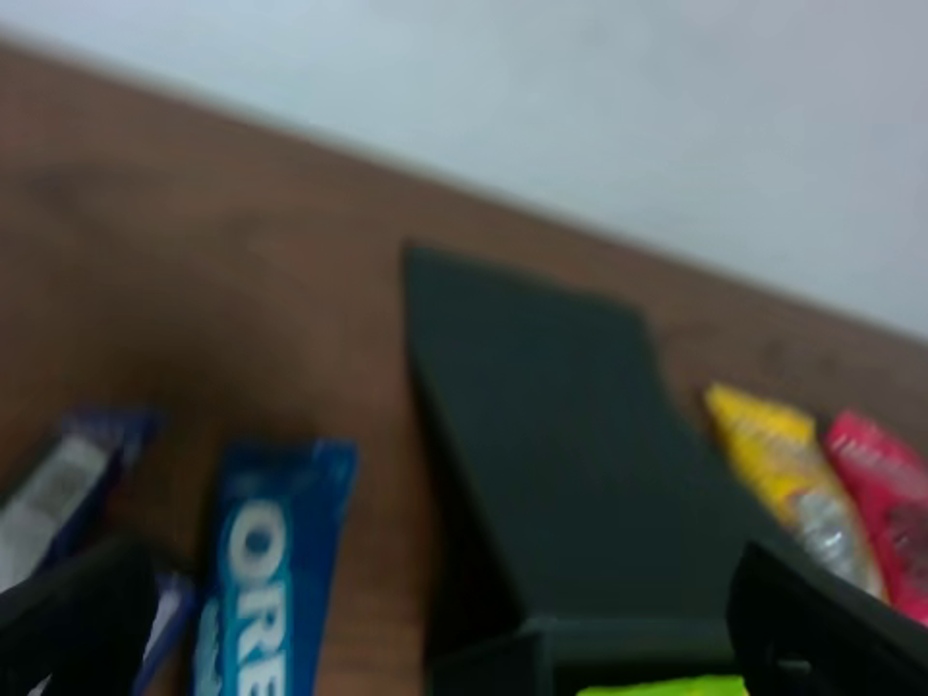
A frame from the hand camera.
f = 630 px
Looking at the gripper, is the blue pack at pixel (285, 484) off to its left or its right? left
How far must the end effector move forward until its tips are level with the blue pack at pixel (285, 484)? [m] Roughly is fine. 0.12 m
